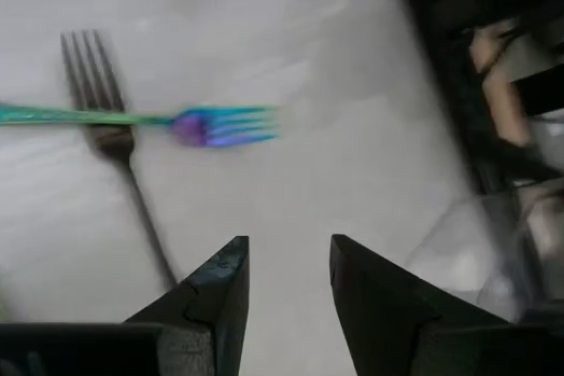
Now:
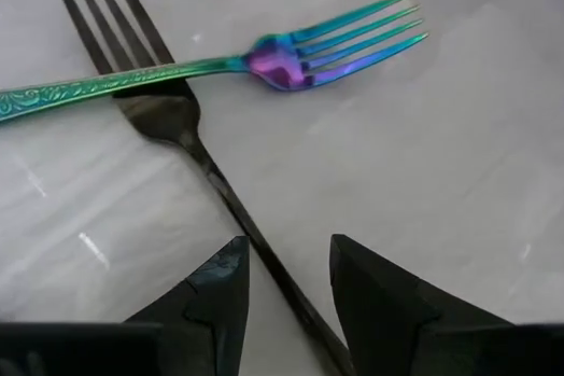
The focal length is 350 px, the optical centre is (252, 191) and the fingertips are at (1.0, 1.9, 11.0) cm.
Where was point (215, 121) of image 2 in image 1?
[145, 156]
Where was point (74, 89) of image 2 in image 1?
[57, 115]
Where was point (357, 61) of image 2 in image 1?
[239, 138]
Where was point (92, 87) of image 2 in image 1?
[68, 116]
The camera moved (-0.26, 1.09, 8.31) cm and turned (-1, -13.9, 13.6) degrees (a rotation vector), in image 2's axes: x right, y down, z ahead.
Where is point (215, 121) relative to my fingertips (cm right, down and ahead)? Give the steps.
Match in image 1: (145, 156)
Lens distortion: small
With the camera's turn undone = (145, 156) rotated by (1, 13.9, -13.6) degrees = (227, 167)
Disparity in y = 167 - 121 = 46 px
Pixels from centre = 167 - 191 = -24 px
Depth = (focal length * move down - pixels from centre * move ahead) / disparity = (350 * 1.09 - (-24) * 8.31) / 46 = (381.5 - (-199.44)) / 46 = 580.94 / 46 = 12.6 cm
Right of the camera = (x - centre x) * depth / focal length = (215 - 252) * 12.6 / 350 = -1.3 cm
Down from the camera = (y - centre y) * depth / focal length = (121 - 191) * 12.6 / 350 = -2.5 cm
From the fingertips = (right, down, depth) - fingertips = (-1.3, -2.5, 12.6) - (1.0, 1.9, 11.0) = (-2.3, -4.4, 1.6) cm
If I closed now, would that point be between the fingertips? no
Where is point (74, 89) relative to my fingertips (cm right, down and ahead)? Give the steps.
Match in image 1: (57, 115)
Lens distortion: small
With the camera's turn undone = (57, 115) rotated by (1, 13.9, -13.6) degrees = (144, 150)
Disparity in x = 144 - 74 = 70 px
Pixels from centre = 144 - 252 = -108 px
Depth = (focal length * move right - pixels from centre * move ahead) / disparity = (350 * (-0.26) - (-108) * 8.31) / 70 = (-91 - (-897.48)) / 70 = 806.48 / 70 = 11.5 cm
Right of the camera = (x - centre x) * depth / focal length = (74 - 252) * 11.5 / 350 = -5.8 cm
Down from the camera = (y - centre y) * depth / focal length = (89 - 191) * 11.5 / 350 = -3.4 cm
From the fingertips = (right, down, depth) - fingertips = (-5.8, -3.4, 11.5) - (1.0, 1.9, 11.0) = (-6.8, -5.3, 0.5) cm
If I closed now, would that point be between the fingertips? no
